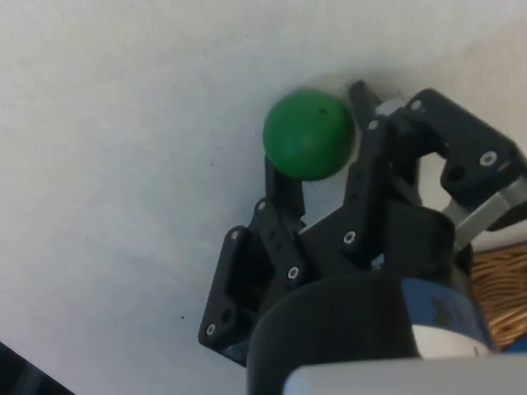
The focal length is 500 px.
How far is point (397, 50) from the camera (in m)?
0.229
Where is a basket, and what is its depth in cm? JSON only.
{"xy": [496, 271], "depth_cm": 28.6}
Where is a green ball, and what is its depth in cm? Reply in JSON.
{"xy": [306, 132], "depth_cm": 21.8}
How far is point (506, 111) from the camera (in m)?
0.244
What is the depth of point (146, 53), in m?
0.243
